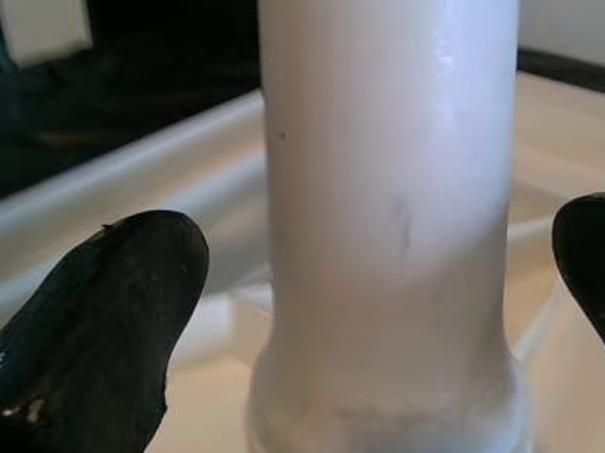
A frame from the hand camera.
Q: Distance of the spot at pixel (403, 195) from the lens (inches)?
A: 3.2 in.
Q: Estimate the distance that separates the spot at pixel (479, 146) and the spot at pixel (499, 53). (Unit: inches)
A: 0.5 in.
Q: How much distance lies between the spot at pixel (595, 216) and the spot at pixel (335, 384), point to point (inches)?
A: 1.8 in.
Q: What is the depth value of the spot at pixel (470, 452) (inches)?
A: 3.6 in.
Q: distance camera the spot at pixel (595, 216)
(Unit: inches)
A: 3.4 in.
Q: I'm wondering how far the spot at pixel (470, 452) is from the spot at pixel (90, 248). (Unit: inches)
A: 2.4 in.
Q: what depth is the spot at pixel (479, 146) at
(Unit: inches)
A: 3.2 in.
Q: Depth of the spot at pixel (90, 248) from the viewer (inches)?
A: 3.2 in.
